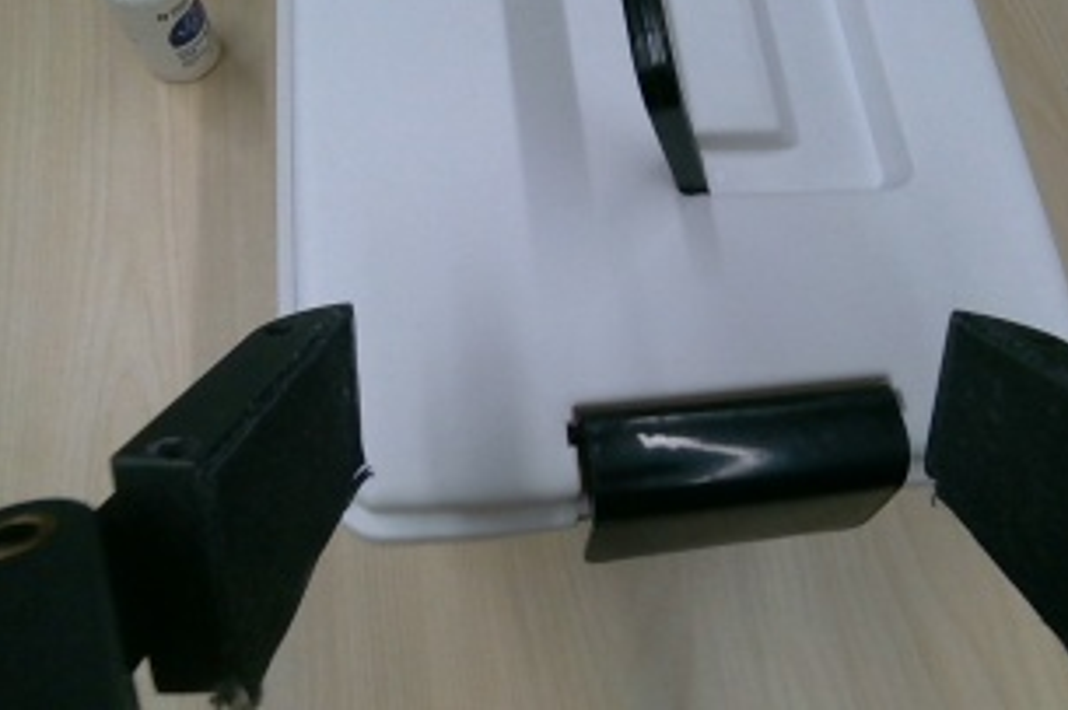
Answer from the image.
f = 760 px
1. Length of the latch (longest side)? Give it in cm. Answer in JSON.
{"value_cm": 6.7}
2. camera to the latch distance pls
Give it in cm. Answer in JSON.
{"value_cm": 14.9}
